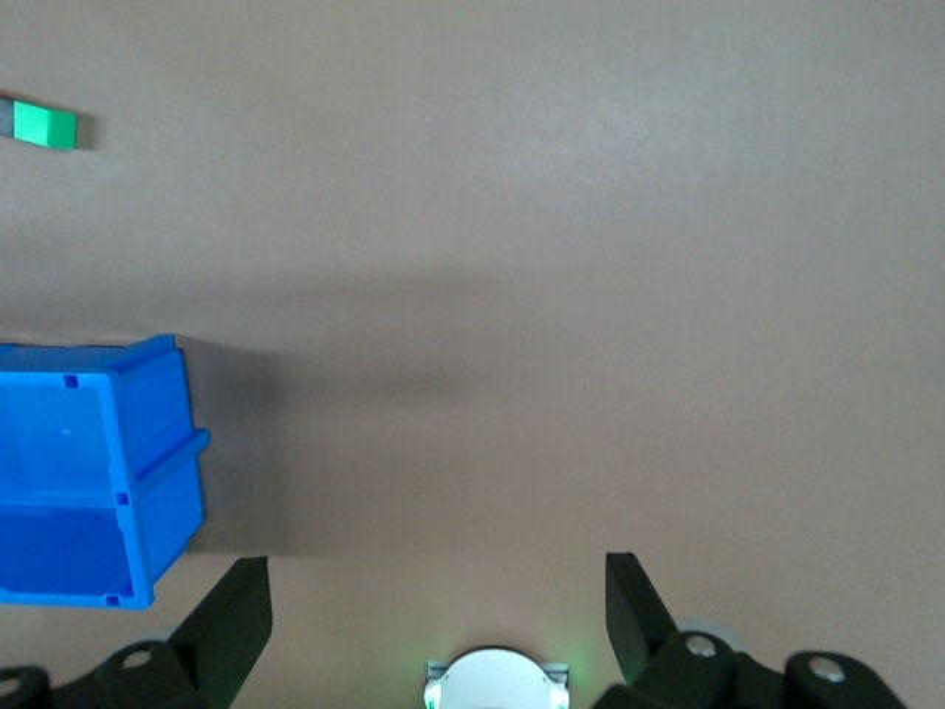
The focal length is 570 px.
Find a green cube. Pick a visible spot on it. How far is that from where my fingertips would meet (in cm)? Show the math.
Where the fingertips would meet: at (438, 564), depth ≈ 16.4 cm
Green cube: at (45, 126), depth ≈ 55.0 cm
Forward = object depth - fingertip depth = 55.0 - 16.4 = 38.6 cm
Right of the fingertips ≈ -40.8 cm
Down from the fingertips ≈ -28.4 cm
Distance = sqrt(forward^2 + right^2 + down^2) = sqrt(38.6^2 + (-40.8)^2 + (-28.4)^2) = 62.9 cm
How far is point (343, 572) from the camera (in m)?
0.721
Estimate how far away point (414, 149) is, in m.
0.572
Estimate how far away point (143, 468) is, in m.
0.561
